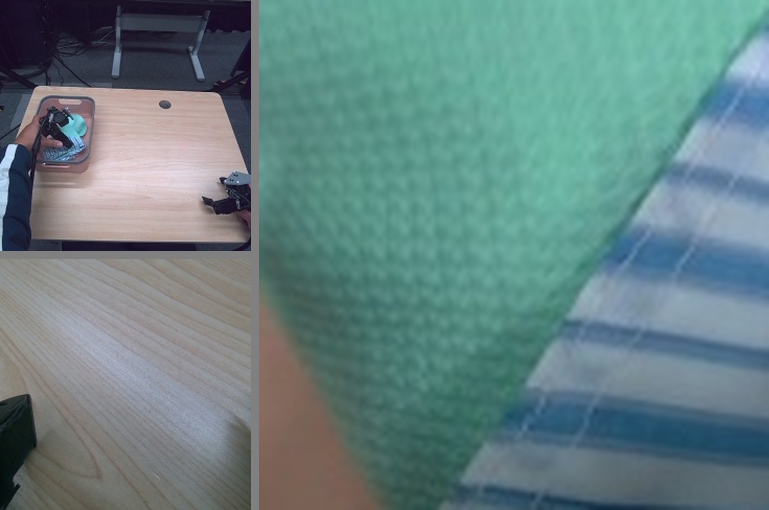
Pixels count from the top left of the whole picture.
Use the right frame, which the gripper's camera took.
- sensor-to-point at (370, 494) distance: 138 mm
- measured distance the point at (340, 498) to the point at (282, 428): 13 mm
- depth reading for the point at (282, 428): 138 mm
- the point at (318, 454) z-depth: 138 mm
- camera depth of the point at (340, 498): 138 mm
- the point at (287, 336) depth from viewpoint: 129 mm
